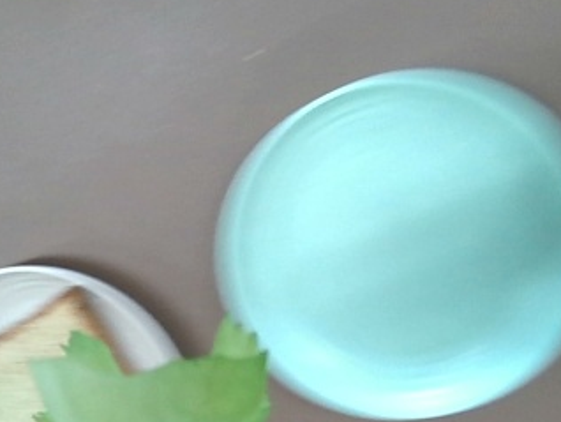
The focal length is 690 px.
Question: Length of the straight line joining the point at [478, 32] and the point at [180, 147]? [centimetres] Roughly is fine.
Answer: 17 cm

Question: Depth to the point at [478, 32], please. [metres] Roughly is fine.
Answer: 0.38 m

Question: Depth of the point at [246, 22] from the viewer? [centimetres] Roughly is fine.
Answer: 39 cm

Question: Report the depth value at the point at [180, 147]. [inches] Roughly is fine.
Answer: 16 in

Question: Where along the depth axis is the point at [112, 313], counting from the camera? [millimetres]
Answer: 426 mm

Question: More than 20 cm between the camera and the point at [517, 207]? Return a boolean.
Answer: true

